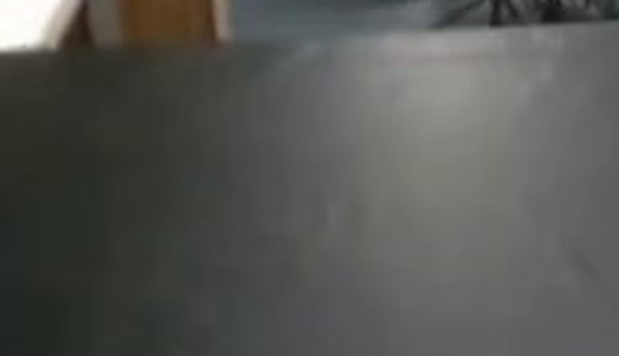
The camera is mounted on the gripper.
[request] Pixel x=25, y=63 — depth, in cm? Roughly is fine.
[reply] Close to 55 cm.
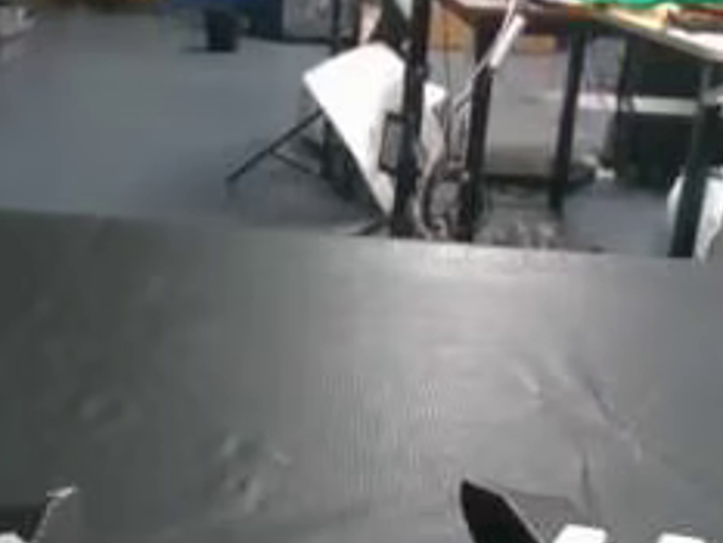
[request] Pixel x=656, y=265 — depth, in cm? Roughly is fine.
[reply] Close to 62 cm.
